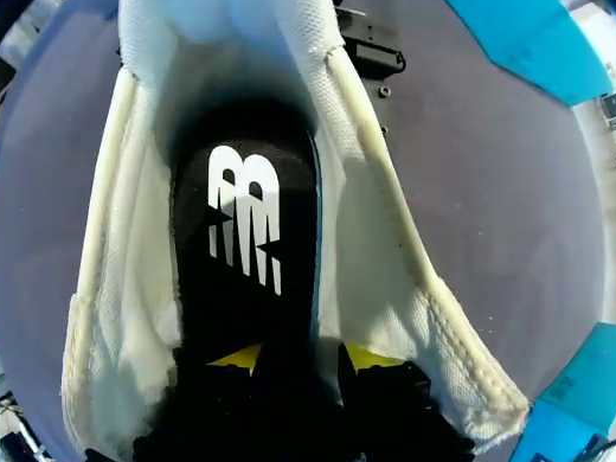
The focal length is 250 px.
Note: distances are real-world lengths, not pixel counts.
Q1. Determine the distance from the spot at (405, 98) to the spot at (501, 207).
A1. 11.4cm

Q2. How far off is the spot at (489, 205) from whoever took this picture?
A2. 15.5cm

Q3. how far away is the spot at (507, 239) from the camera in this shot
A3. 15.5cm

